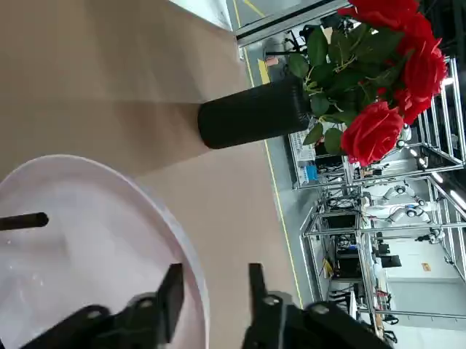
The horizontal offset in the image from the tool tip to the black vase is 0.073m right.
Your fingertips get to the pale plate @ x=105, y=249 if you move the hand 0.078m left, 0.001m up and 0.034m forward.
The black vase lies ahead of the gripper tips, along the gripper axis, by 0.322m.
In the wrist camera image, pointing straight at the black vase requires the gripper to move up.
